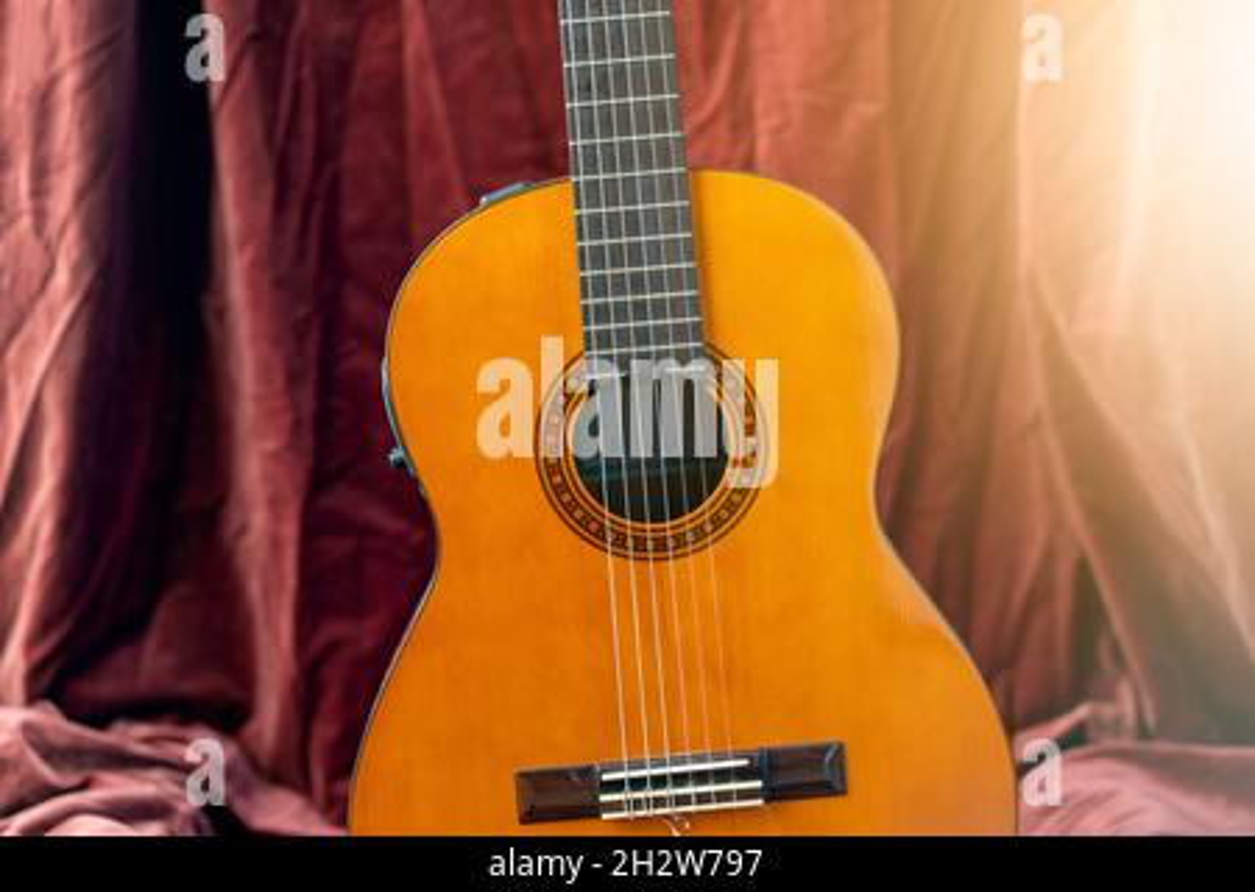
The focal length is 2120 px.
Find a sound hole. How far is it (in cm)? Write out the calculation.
Pixel: (651, 444)
Opposite edges: (575, 466), (723, 425)
Apparent size = √((723 - 575)² + (466 - 425)²) = 154 px
True size ≈ 8.6 cm
Depth = focal length × true size / apparent size = 2120 × 8.6 / 154 = 118.4 cm
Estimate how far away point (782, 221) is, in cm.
119.5
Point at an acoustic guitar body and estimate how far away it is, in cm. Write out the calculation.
Pixel: (676, 614)
Opposite edges: (531, 190), (765, 832)
Apparent size = √((765 - 531)² + (832 - 190)²) = 683 px
True size ≈ 38.2 cm
Depth = focal length × true size / apparent size = 2120 × 38.2 / 683 = 118.6 cm
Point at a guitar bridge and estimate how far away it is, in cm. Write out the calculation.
Pixel: (681, 784)
Opposite edges: (520, 798), (843, 770)
Apparent size = √((843 - 520)² + (798 - 770)²) = 324 px
True size ≈ 18.0 cm
Depth = focal length × true size / apparent size = 2120 × 18.0 / 324 = 117.8 cm
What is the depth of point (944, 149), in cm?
142.6
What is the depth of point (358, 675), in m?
1.449
